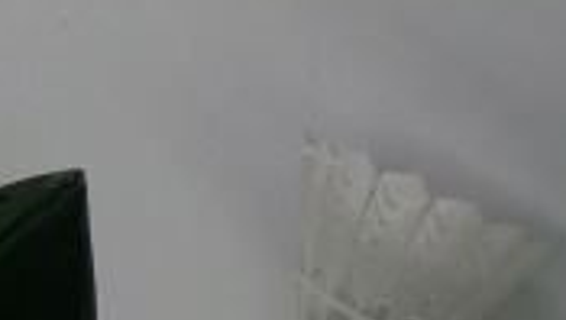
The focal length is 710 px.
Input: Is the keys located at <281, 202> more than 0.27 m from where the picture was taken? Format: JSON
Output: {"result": null}
